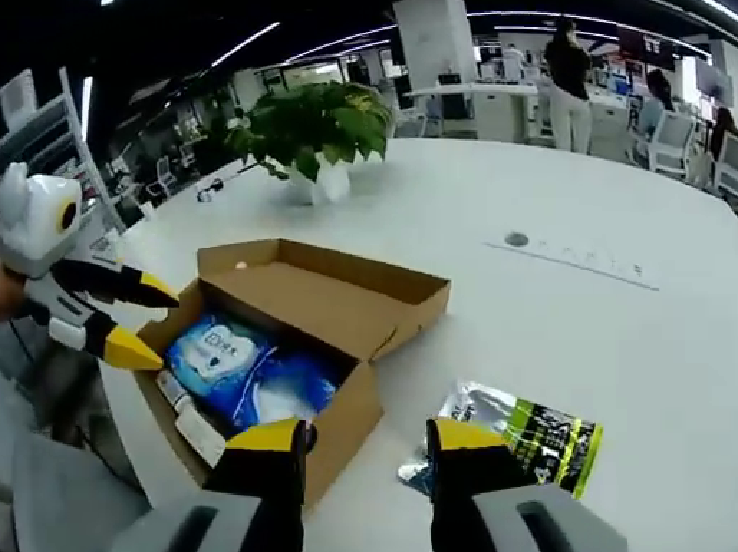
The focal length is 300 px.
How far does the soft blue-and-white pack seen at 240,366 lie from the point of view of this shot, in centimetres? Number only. 29.4
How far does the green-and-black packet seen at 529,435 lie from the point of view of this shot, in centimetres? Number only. 21.3
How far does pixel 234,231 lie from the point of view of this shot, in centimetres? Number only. 70.8
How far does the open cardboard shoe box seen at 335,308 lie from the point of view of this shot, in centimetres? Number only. 31.7
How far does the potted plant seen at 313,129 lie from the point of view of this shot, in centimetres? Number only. 55.9
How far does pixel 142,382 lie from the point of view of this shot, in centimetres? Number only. 26.2
